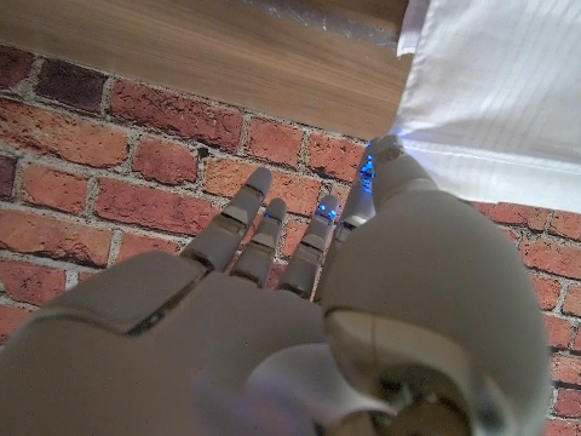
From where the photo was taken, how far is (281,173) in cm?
44.4

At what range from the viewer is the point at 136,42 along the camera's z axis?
288 mm

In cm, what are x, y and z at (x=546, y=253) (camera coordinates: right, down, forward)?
(50.3, 6.5, 48.6)

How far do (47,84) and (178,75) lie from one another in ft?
0.697

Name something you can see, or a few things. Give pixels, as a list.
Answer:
- cloth (548, 98)

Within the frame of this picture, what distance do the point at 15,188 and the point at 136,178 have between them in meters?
0.163

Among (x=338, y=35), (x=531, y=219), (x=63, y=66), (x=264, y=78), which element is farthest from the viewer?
(x=531, y=219)

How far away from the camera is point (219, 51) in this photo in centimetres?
25.9

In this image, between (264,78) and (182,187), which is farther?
(182,187)

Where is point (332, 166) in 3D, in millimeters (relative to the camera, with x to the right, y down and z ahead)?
(71, -79, 447)

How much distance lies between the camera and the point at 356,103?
0.975 ft

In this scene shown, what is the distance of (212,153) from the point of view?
438 millimetres

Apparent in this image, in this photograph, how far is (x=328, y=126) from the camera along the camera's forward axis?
41.5 cm

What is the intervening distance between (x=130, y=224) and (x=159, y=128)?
0.144 metres

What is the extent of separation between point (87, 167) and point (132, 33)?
238 mm

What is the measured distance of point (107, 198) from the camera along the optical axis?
1.422 feet

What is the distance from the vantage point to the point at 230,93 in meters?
0.378

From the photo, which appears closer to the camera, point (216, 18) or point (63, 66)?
point (216, 18)
